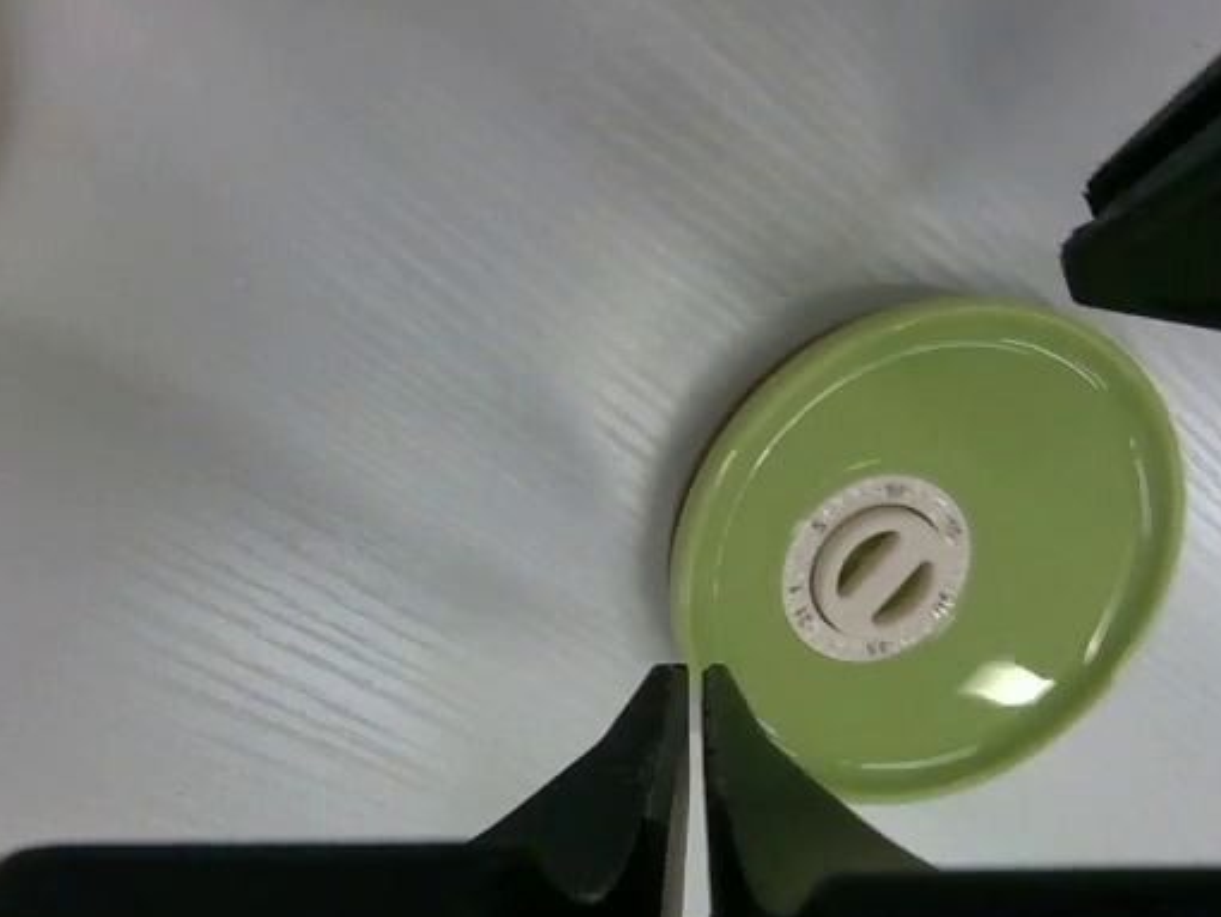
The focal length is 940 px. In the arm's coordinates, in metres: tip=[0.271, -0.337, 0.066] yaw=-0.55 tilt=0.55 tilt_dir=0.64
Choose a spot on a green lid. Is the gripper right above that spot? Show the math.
Green lid: at (927, 535)
Where the gripper would land: (637, 574)
Error right in the picture: about 0.061 m
Error up in the picture: about 0.006 m
Picture right, in the arm's axes = (cos(yaw), sin(yaw)) = (cos(-0.55), sin(-0.55)) = (0.853, -0.523)
Picture up, in the arm's axes = (-sin(yaw), cos(yaw)) = (0.523, 0.853)
Move = error right * picture right + error up * picture up = 0.061 * (0.853, -0.523) + 0.006 * (0.523, 0.853) = (0.055, -0.027) m
Target = tip + move = (0.271, -0.337) + (0.055, -0.027) = (0.326, -0.364) m
Length of the move = sqrt(0.055^2 + (-0.027)^2) = 0.061 m
Lined up (within 0.02 m)? 0.061 >= 0.02, so no
